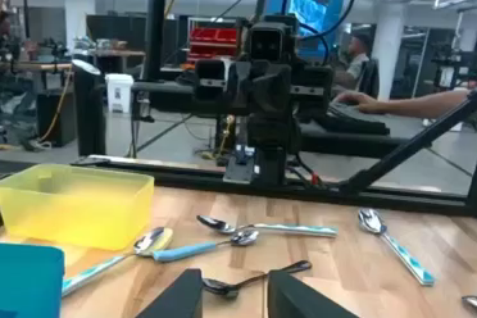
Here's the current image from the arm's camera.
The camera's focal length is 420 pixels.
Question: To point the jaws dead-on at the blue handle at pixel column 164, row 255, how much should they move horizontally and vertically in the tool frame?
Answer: Left by 2.0 inches; down by 6.3 inches

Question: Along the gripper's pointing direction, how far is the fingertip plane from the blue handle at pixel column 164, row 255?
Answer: 13.8 inches

